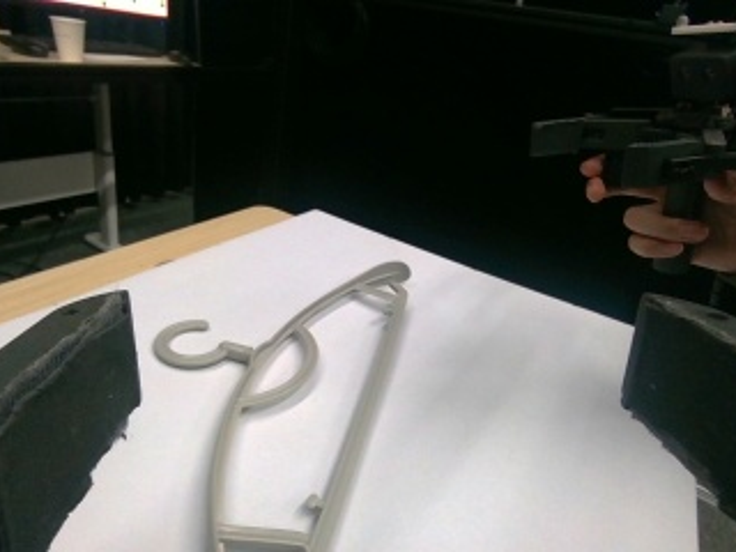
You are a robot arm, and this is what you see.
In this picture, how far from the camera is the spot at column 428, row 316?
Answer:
528 millimeters.
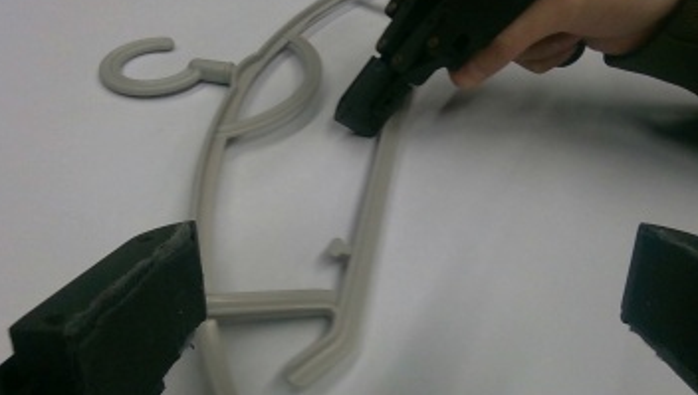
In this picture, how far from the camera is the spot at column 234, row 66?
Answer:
293 millimeters.
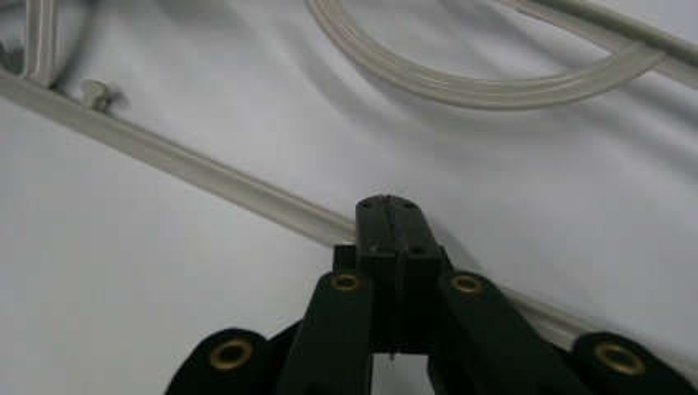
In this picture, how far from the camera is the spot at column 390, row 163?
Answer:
129 millimeters.
